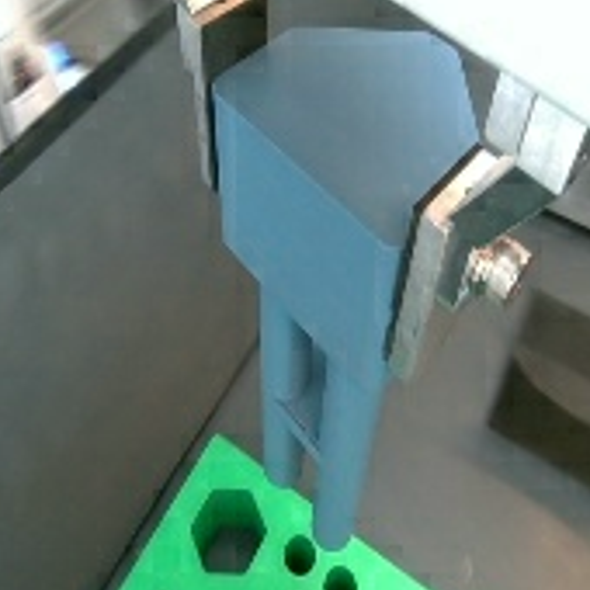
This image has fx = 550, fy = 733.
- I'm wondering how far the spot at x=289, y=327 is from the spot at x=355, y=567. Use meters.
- About 0.216 meters.
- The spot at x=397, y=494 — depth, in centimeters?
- About 44.2 centimeters.
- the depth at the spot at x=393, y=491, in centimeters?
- About 44.4 centimeters.
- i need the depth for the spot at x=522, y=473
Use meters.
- About 0.451 meters.
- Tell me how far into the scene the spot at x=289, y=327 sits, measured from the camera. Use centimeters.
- About 19.5 centimeters.
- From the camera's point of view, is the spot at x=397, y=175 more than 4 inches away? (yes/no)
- Yes.
